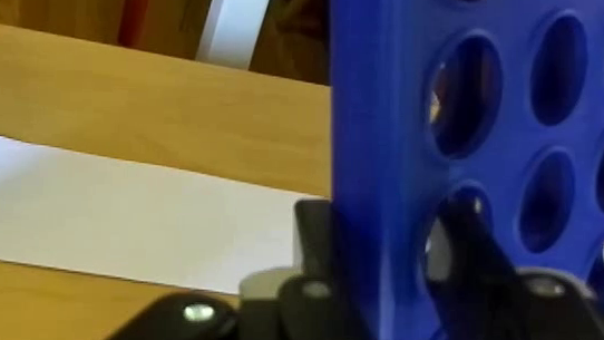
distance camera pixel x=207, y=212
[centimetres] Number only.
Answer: 38.1
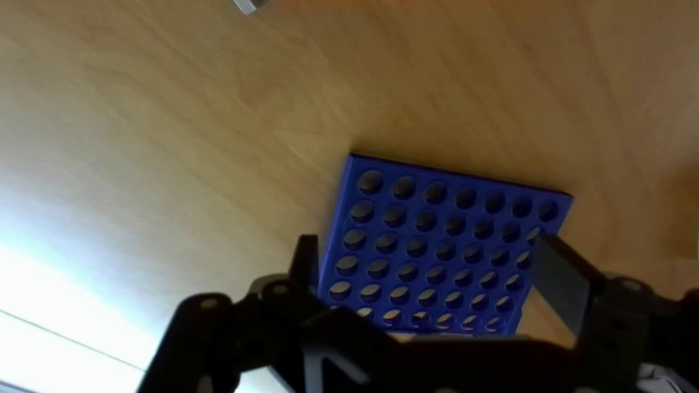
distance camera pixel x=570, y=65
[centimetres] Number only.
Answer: 36.2
